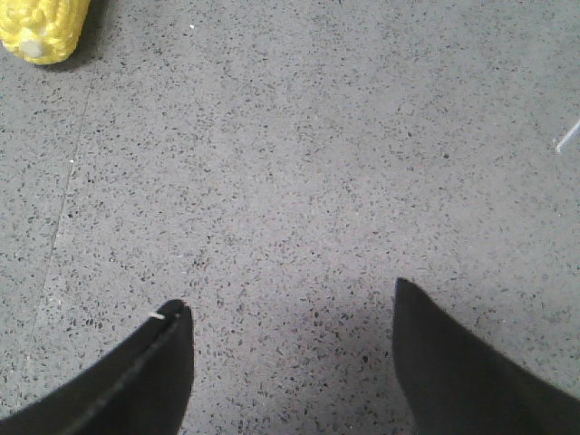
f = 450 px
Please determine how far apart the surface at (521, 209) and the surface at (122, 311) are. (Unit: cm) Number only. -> 23.9
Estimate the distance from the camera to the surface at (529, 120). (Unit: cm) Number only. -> 30.1
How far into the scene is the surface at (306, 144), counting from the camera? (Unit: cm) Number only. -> 29.0
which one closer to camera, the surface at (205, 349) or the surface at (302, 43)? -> surface at (205, 349)
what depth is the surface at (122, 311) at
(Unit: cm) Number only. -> 24.2
